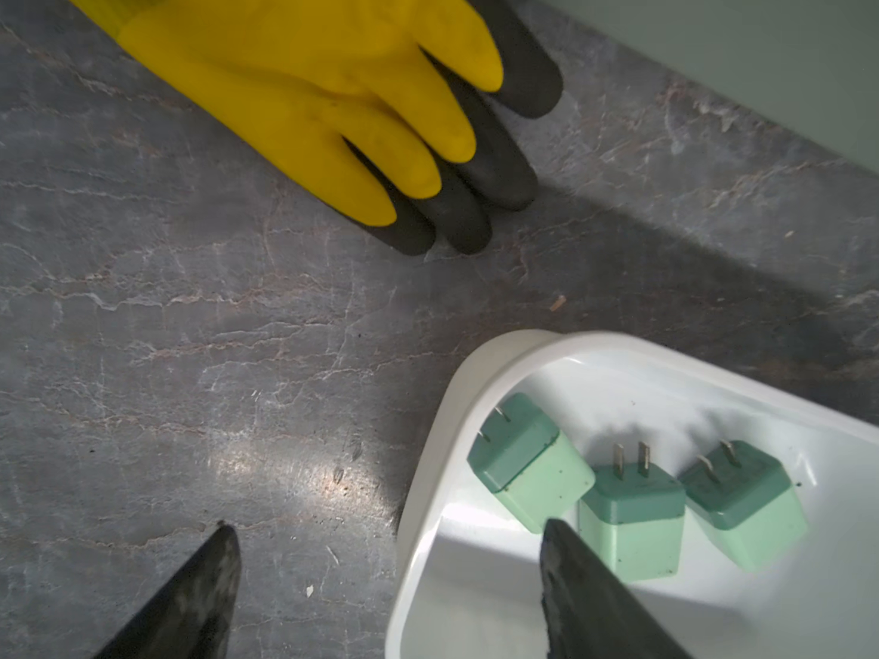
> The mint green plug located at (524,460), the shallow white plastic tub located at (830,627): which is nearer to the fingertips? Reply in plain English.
The mint green plug.
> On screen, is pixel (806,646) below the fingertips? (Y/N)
Y.
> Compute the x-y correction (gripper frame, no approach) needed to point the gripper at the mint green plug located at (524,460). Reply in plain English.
The sideways and vertical offset from the gripper's axis to the mint green plug located at (524,460) is 6 centimeters right and 4 centimeters down.
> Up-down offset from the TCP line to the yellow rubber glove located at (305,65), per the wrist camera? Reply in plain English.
The yellow rubber glove located at (305,65) is 11 centimeters up.
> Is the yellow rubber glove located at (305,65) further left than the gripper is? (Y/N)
Y
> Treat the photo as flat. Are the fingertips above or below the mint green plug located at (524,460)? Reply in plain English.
The fingertips appear below the mint green plug located at (524,460) in the photo.
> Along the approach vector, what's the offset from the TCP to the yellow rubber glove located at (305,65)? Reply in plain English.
About 11 centimeters, forward only.
